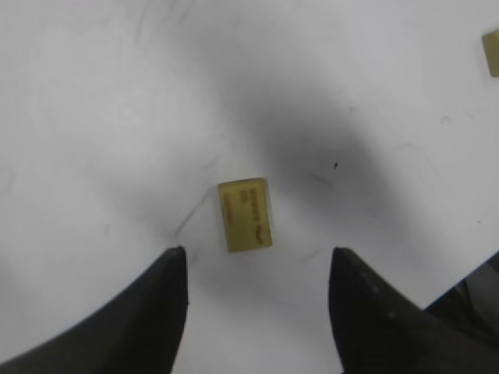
### How far should you strafe to line up with the yellowish eraser located at 243,198? In cm, please. Use signs: + is right.
-0.6

### Along the gripper's axis, how far is the yellowish eraser located at 243,198 ahead of the jaws? In cm, please.
6.7

